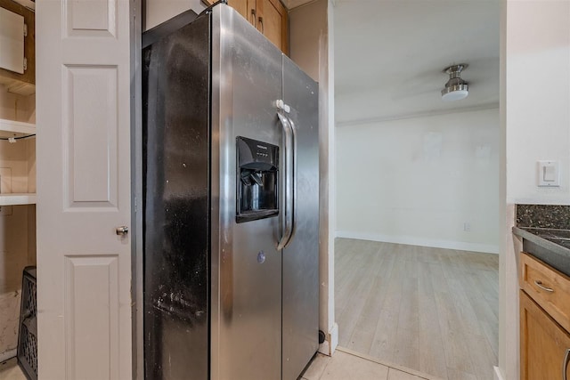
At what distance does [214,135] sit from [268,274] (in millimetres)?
648

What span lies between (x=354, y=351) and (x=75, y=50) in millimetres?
2312

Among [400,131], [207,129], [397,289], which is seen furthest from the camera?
[400,131]

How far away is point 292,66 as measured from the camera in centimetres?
125

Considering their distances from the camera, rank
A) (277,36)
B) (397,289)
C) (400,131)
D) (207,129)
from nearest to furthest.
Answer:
(207,129), (277,36), (397,289), (400,131)

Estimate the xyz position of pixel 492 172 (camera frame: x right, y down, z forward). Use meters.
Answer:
(3.48, -0.30, 3.93)

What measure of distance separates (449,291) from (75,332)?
3166 mm

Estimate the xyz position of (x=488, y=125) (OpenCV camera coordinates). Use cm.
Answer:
(342, -108, 395)

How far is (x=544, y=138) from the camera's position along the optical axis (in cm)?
109

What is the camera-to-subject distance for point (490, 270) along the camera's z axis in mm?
3199

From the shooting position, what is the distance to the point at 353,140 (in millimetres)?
5066

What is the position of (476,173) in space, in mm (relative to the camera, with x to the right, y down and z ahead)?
(3296, -277, 4055)

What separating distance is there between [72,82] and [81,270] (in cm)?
81

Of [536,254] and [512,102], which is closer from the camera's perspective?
[536,254]

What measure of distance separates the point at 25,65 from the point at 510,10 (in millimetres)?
2450

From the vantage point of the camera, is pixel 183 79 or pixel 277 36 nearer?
pixel 183 79

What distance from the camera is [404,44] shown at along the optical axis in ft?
7.57

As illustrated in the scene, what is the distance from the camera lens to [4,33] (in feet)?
3.76

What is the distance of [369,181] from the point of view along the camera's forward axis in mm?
4930

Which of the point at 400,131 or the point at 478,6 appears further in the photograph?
the point at 400,131

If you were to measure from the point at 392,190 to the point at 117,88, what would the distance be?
471cm

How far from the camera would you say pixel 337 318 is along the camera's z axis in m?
2.06

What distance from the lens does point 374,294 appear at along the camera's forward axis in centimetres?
250
